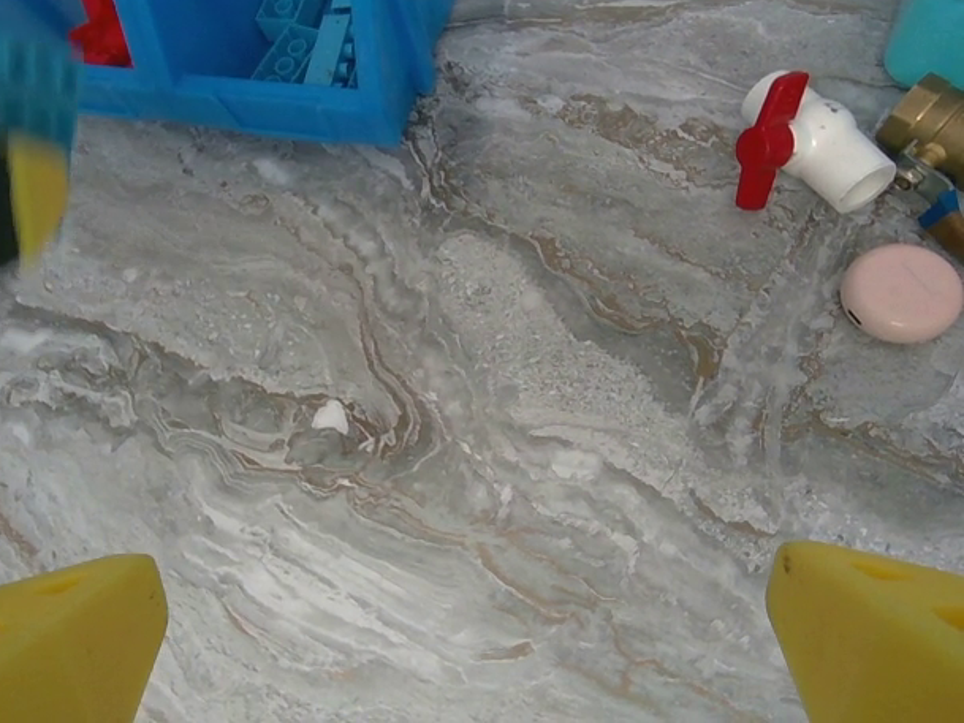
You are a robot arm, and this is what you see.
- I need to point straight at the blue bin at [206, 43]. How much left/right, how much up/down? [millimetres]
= 163 left and 79 up
